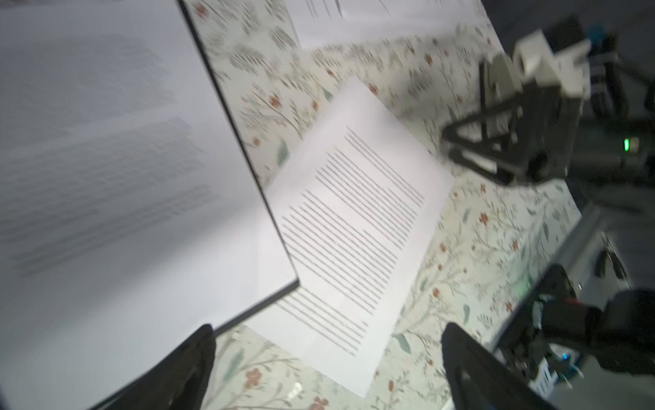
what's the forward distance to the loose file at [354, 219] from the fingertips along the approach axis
17.8 centimeters
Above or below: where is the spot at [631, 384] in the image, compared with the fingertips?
Below
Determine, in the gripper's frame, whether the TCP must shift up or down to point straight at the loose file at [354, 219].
Down
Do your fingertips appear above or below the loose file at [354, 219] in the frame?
Below
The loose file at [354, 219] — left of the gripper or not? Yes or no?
No
